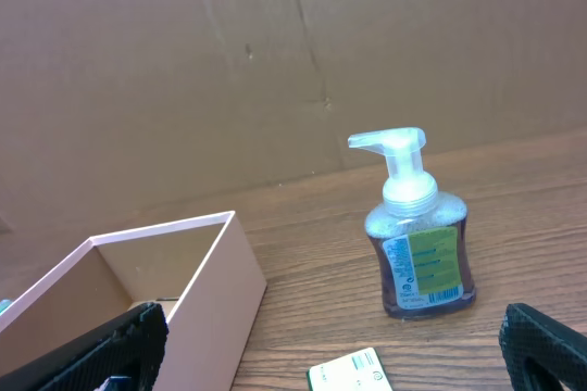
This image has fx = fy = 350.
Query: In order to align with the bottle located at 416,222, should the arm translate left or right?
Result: right
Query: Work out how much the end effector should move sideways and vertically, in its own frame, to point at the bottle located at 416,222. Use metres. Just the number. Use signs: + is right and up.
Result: [0.066, -0.060]
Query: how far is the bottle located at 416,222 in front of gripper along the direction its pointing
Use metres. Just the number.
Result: 0.165
